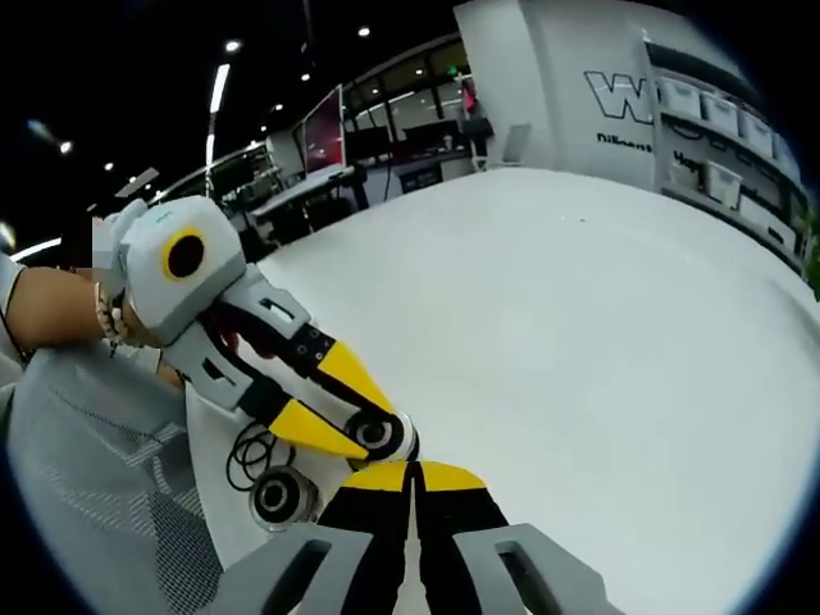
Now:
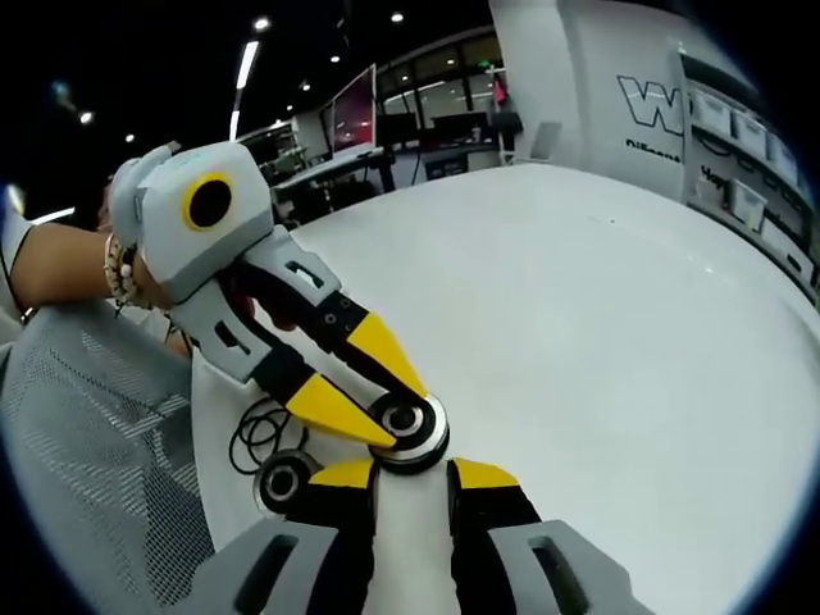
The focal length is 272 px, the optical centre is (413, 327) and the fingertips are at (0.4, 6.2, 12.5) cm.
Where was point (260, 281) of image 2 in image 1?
[238, 318]
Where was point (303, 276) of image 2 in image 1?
[275, 311]
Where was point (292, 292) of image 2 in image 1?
[267, 327]
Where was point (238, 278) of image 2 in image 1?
[219, 316]
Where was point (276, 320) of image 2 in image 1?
[257, 350]
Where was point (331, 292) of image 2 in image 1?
[301, 325]
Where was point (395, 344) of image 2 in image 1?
[361, 368]
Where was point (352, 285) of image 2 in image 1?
[323, 309]
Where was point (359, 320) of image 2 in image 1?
[327, 350]
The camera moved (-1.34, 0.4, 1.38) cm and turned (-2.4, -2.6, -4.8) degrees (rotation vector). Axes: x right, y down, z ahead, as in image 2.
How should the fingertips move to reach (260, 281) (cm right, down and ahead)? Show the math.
In image 1: (238, 318)
Lens distortion: large, but it mostly cancels out here
Without the rotation = (238, 318) rotated by (2.4, 2.6, 4.8) degrees = (256, 293)
Disparity in y = 293 - 281 = 12 px
Pixels from centre = 293 - 327 = -34 px
Depth = (focal length * move down - pixels from centre * move ahead) / disparity = (272 * 0.4 - (-34) * 1.38) / 12 = (108.8 - (-46.92)) / 12 = 155.72 / 12 = 13.0 cm
Right of the camera ~ -8.3 cm
Down from the camera ~ -2.5 cm
From the fingertips = (right, down, depth) - fingertips = (-8.3, -2.5, 13.0) - (0.4, 6.2, 12.5) = (-8.7, -8.7, 0.5) cm
Is that point where the fingertips would close? no
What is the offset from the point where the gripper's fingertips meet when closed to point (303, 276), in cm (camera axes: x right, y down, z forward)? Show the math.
In image 1: (275, 311)
Lens distortion: too large to triangulate
Estimated depth ~ 13.8 cm
Right of the camera ~ -6.0 cm
Down from the camera ~ -2.8 cm
From the fingertips = (right, down, depth) - fingertips = (-6.0, -2.8, 13.8) - (0.4, 6.2, 12.5) = (-6.4, -9.0, 1.3) cm
Is that point where the fingertips would close? no
